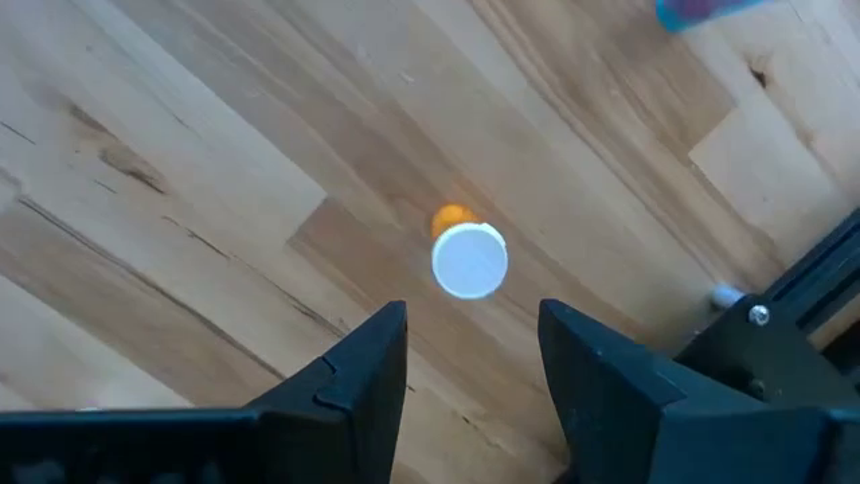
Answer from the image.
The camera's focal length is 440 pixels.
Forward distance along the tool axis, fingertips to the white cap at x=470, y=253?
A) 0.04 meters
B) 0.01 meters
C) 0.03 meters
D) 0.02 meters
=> A
